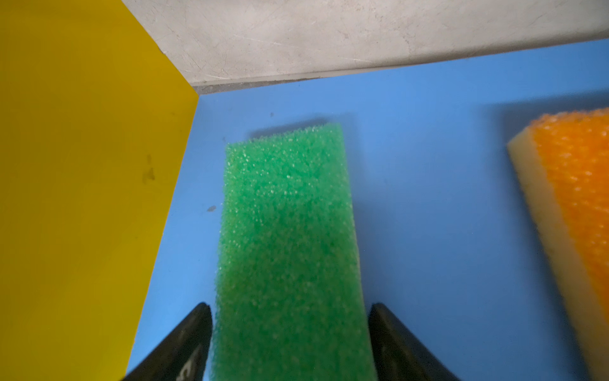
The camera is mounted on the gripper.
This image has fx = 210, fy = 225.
Horizontally in the image, the blue board seen at x=455, y=267 is, relative to the green sponge seen at x=290, y=332, to the right.
The way the green sponge seen at x=290, y=332 must go, vertically in the frame, to land at the blue board seen at x=455, y=267 is up.
